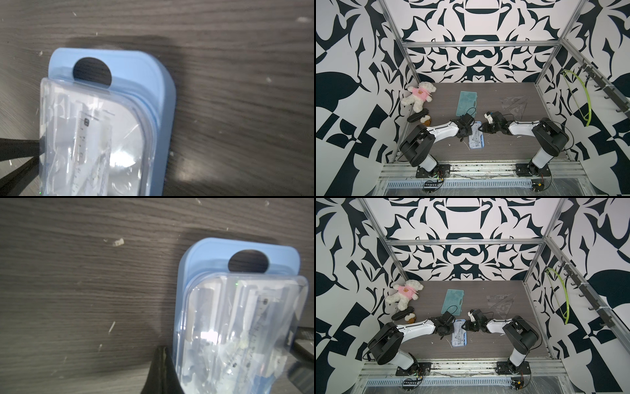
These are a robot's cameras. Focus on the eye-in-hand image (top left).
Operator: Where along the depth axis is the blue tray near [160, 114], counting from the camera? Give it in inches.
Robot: 3.5
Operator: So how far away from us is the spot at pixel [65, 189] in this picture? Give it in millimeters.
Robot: 115
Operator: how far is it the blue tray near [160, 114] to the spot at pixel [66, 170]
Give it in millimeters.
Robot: 77
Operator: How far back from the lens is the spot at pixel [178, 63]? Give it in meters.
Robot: 0.096
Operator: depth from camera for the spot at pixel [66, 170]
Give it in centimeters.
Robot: 11.4
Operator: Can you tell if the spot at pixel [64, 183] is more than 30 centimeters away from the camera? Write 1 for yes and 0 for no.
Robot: 0
